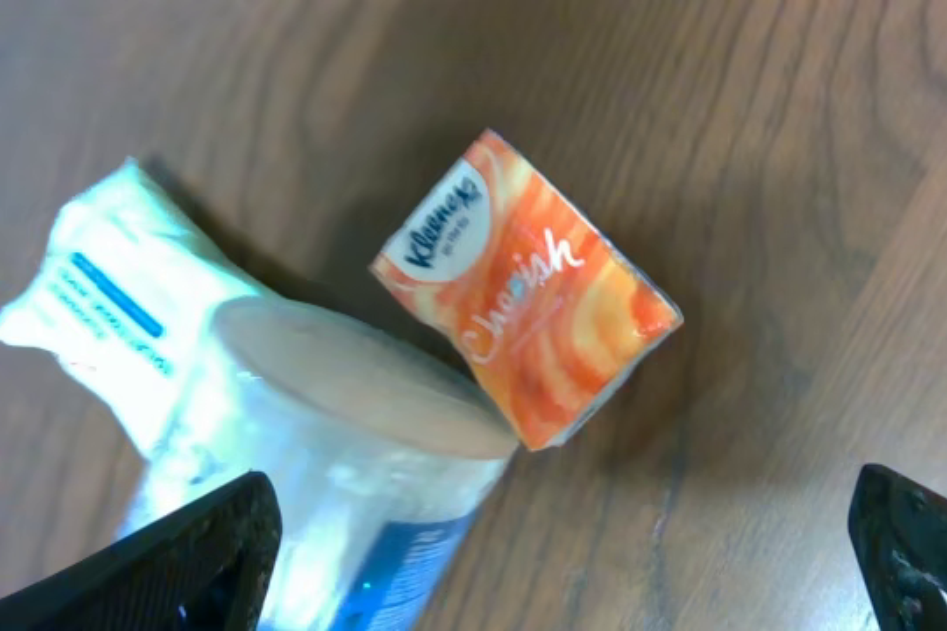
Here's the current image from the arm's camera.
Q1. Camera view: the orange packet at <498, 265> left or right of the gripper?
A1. The answer is left.

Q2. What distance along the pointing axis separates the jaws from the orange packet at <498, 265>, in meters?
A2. Looks like 0.07 meters.

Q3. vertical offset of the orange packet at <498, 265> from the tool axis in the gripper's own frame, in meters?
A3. It's 0.02 meters up.

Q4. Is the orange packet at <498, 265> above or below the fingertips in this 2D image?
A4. The orange packet at <498, 265> appears above the fingertips in the 2D image.

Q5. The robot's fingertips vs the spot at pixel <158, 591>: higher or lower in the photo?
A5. The robot's fingertips are higher in the photo.

